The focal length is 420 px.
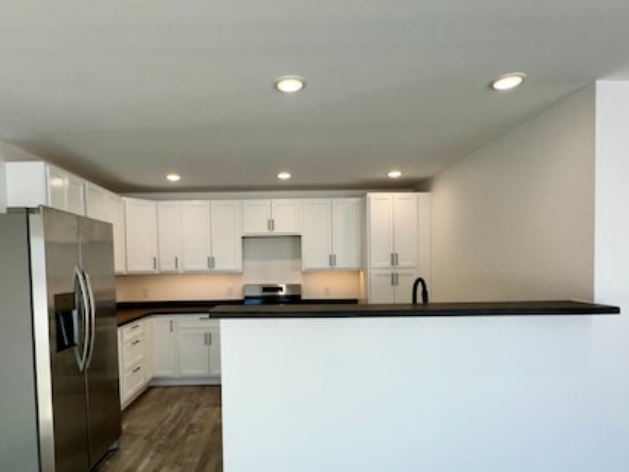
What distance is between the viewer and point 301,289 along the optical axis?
5.32 m

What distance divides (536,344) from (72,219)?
288cm

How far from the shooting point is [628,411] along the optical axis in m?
2.43

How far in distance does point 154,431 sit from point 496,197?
11.2 ft

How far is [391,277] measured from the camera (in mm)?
4903

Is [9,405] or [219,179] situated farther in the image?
[219,179]

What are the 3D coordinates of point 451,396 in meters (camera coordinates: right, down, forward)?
(0.76, 0.92, 2.35)

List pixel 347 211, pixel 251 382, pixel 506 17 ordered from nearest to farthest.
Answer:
1. pixel 506 17
2. pixel 251 382
3. pixel 347 211

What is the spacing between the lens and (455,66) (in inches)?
86.2

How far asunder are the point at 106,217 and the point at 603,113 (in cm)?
406

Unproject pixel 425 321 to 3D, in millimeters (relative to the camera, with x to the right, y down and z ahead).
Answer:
(611, 493, 2370)

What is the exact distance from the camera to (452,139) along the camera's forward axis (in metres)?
3.50

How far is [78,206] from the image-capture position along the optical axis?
11.6 ft

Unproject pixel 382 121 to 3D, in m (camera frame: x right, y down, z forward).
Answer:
(0.44, -0.75, 2.95)

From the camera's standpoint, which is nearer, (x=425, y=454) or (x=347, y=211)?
(x=425, y=454)

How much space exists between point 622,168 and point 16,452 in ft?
12.2

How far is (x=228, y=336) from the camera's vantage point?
7.46 feet

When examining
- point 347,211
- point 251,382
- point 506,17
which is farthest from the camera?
point 347,211

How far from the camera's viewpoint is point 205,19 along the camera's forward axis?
1.66 m

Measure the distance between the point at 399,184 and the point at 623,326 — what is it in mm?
3091

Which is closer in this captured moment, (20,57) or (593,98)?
(20,57)

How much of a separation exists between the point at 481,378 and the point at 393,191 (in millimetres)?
3230

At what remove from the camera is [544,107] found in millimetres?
2859
